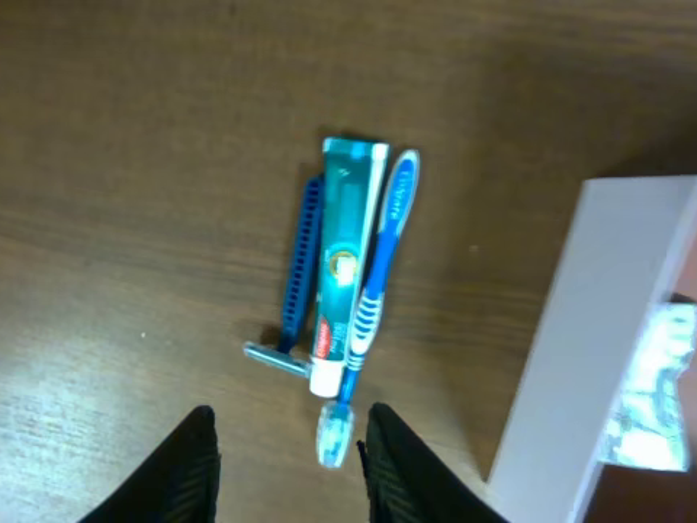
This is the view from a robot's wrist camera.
remaining gripper advance to the blue toothbrush located at (334, 426)? Tell me briefly.
=> Approximately 0.137 m.
Which direction along each gripper axis, and how far, to get the fingertips on the teal toothpaste tube? Answer in a sentence.
=> Shift 0.033 m to the right, 0.009 m up and 0.189 m forward.
how far left-right is the blue toothbrush located at (334, 426) relative to the hand
Reply in plain English.
=> For the blue toothbrush located at (334, 426): 0.023 m to the right.
